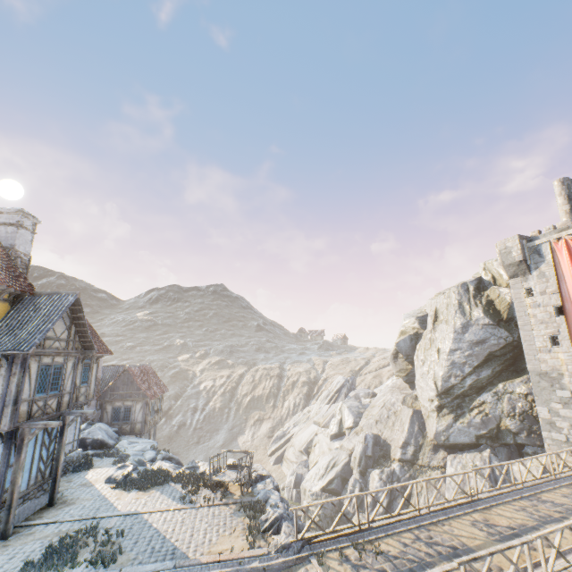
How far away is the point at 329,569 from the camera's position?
8.94 metres

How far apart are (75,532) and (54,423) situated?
13.8 ft

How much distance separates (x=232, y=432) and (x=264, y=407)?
812 cm

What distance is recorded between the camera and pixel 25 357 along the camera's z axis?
12.2m

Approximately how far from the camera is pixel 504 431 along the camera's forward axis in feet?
71.4

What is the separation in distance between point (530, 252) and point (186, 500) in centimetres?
2604

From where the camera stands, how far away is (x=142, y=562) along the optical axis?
959 cm

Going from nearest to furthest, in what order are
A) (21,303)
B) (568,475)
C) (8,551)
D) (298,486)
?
(8,551)
(21,303)
(568,475)
(298,486)

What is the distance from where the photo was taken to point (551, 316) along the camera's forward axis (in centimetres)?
1866

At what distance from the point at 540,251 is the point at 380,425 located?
2304 cm

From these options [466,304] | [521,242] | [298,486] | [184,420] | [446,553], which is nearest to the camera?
[446,553]

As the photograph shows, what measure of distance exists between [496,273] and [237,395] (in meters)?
50.2

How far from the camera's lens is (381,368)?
201 ft

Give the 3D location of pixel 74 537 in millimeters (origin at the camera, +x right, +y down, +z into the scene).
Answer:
(-8055, 9587, 10898)

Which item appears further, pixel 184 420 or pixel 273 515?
pixel 184 420

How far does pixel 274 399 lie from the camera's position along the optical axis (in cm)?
5700

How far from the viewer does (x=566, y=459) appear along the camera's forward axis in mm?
17500

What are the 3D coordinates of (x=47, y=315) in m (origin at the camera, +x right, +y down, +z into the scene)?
(-11.18, 1.36, 13.43)

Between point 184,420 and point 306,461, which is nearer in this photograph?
point 306,461

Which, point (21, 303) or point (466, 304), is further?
point (466, 304)

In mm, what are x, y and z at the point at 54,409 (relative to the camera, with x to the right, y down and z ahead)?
(-11290, 6049, 13977)

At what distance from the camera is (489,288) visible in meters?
25.4

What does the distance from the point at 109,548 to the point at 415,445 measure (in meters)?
26.0
